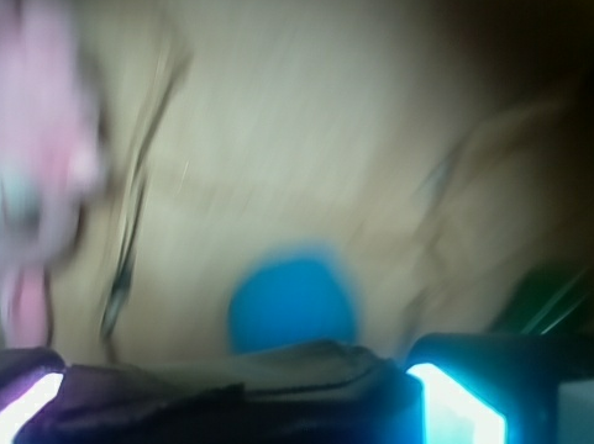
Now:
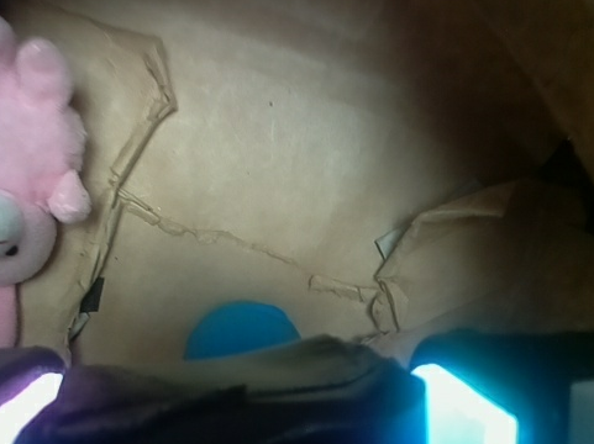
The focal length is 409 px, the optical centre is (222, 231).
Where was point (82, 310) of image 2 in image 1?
[113, 296]
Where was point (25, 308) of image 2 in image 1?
[56, 302]
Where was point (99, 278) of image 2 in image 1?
[128, 261]
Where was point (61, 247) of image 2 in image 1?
[86, 233]
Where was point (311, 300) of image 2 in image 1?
[357, 259]
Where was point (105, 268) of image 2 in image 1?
[133, 250]
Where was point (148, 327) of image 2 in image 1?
[185, 309]
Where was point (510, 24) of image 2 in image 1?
out of view
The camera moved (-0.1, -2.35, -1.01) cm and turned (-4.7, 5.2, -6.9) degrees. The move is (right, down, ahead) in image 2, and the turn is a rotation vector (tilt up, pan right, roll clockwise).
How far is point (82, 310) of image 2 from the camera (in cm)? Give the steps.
In image 1: (113, 296)
Lens distortion: small
With the camera's turn undone = (113, 296) rotated by (4.7, -5.2, 6.9) degrees = (68, 247)
Parallax in y = 247 − 310 = -63 px
Pixels from centre = 247 − 231 = 16 px
Depth = (focal length × move down − pixels from centre × move ahead) ÷ parallax = (409 × (-2.35) − 16 × (-1.01)) ÷ (-63) = (-961.15 − (-16.16)) ÷ (-63) = -944.99 ÷ (-63) = 15.0 cm
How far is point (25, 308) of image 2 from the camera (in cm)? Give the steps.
In image 1: (56, 302)
Lens distortion: small
With the camera's turn undone = (56, 302) rotated by (4.7, -5.2, 6.9) degrees = (7, 247)
Parallax in y = 247 − 308 = -61 px
Pixels from centre = 247 − 231 = 16 px
Depth = (focal length × move down − pixels from centre × move ahead) ÷ parallax = (409 × (-2.35) − 16 × (-1.01)) ÷ (-61) = (-961.15 − (-16.16)) ÷ (-61) = -944.99 ÷ (-61) = 15.5 cm
